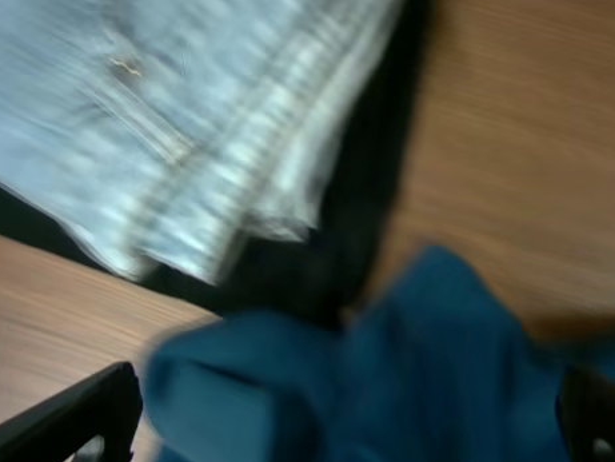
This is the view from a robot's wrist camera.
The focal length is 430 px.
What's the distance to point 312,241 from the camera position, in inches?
Approx. 8.7 inches.
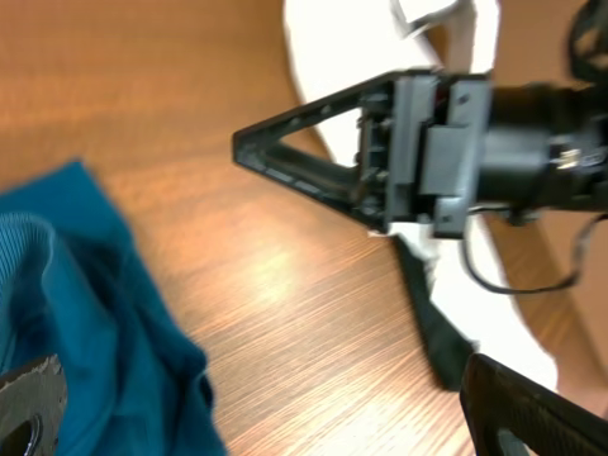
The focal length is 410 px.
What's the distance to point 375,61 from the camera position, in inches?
Approx. 22.3 inches.
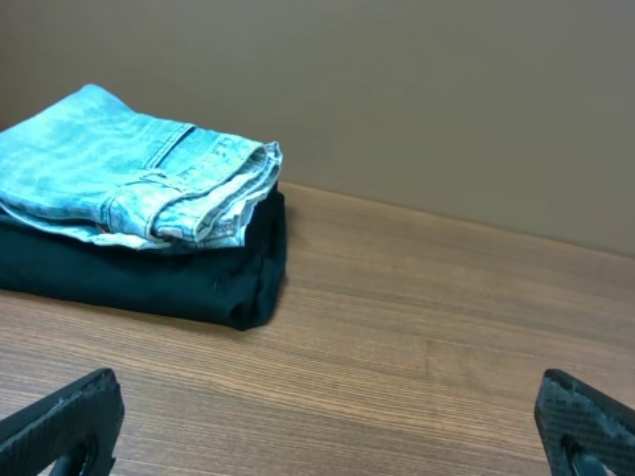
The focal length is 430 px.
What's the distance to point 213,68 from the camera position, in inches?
Approx. 22.3 inches.
